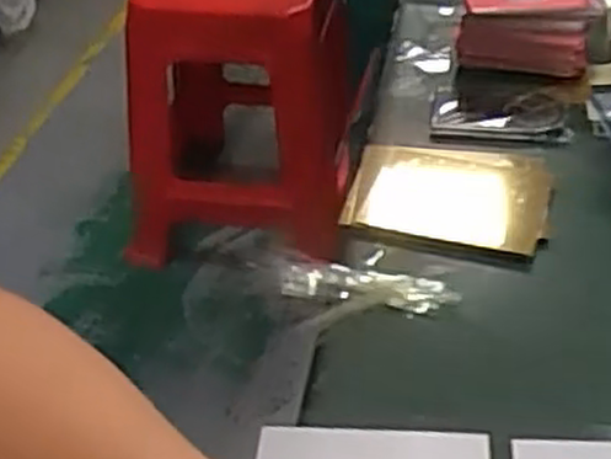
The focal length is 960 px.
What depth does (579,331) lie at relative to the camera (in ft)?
1.523

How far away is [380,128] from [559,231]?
0.510ft

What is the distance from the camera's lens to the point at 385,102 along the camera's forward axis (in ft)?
2.129

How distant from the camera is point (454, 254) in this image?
0.519m

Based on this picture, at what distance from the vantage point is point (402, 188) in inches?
21.91

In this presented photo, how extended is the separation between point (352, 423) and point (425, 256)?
0.126 m

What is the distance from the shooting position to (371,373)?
45.2 cm

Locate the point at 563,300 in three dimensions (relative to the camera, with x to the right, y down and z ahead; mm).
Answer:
(132, 37, 484)

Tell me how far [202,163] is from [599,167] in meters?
1.425

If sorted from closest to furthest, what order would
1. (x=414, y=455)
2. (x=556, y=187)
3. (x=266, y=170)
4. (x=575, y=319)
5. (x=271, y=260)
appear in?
(x=414, y=455), (x=575, y=319), (x=556, y=187), (x=271, y=260), (x=266, y=170)

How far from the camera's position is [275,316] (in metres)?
1.601

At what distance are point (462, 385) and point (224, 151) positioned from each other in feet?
4.980

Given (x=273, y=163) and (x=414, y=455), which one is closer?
(x=414, y=455)

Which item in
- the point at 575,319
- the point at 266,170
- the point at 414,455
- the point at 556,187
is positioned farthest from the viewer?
the point at 266,170

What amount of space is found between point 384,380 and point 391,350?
0.020 meters

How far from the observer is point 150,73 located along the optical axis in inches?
60.81

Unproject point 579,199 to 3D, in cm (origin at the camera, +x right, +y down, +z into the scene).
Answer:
(15.9, -1.7, 54.6)

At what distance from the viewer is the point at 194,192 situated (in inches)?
63.67

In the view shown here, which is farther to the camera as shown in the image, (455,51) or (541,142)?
(455,51)

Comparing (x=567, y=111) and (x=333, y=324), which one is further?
(x=567, y=111)

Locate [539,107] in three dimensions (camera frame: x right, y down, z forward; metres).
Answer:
(0.154, -0.080, 0.619)

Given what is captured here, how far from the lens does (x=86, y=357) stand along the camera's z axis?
359 mm

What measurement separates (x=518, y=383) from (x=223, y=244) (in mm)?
1225
